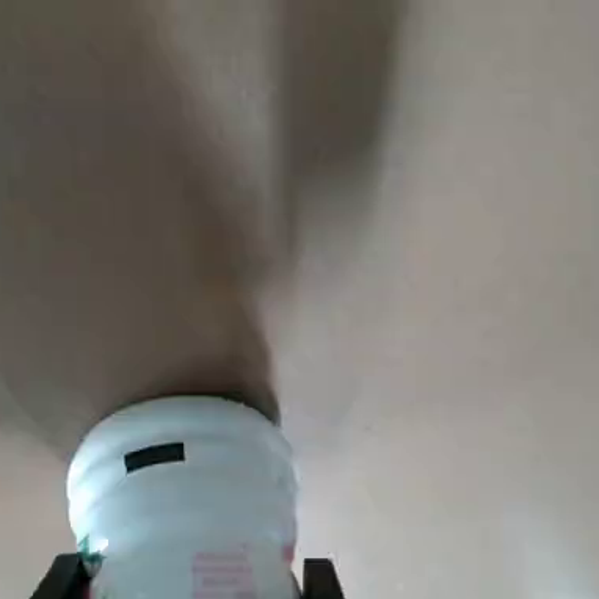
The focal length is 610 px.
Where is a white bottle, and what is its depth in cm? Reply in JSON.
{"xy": [181, 485], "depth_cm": 14.1}
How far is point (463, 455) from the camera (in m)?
0.20
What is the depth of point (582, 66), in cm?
9.5
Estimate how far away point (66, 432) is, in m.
0.16
